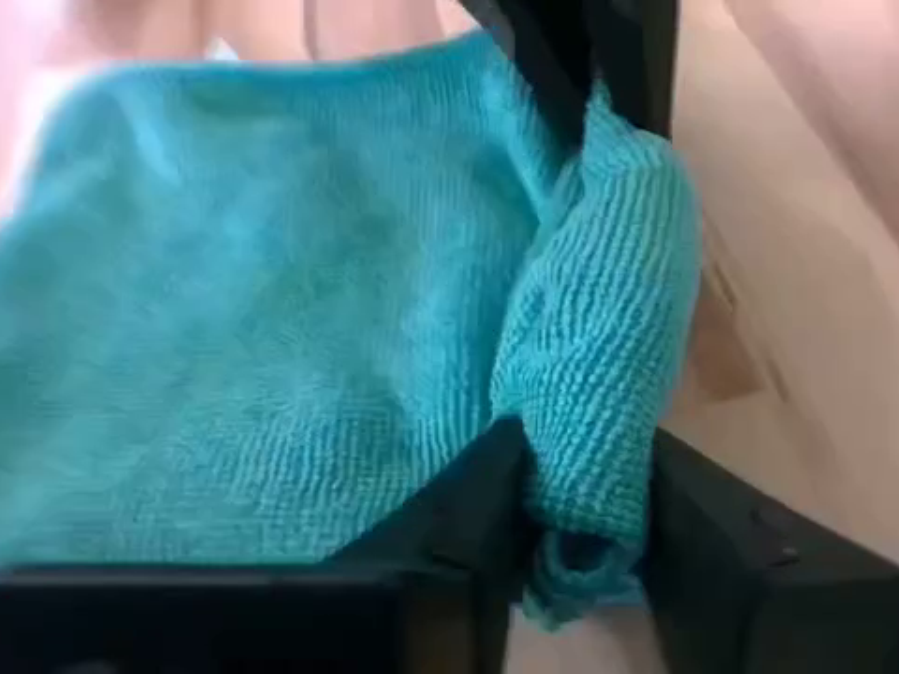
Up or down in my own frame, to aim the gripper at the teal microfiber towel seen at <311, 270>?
up
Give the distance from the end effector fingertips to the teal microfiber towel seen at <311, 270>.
74 mm
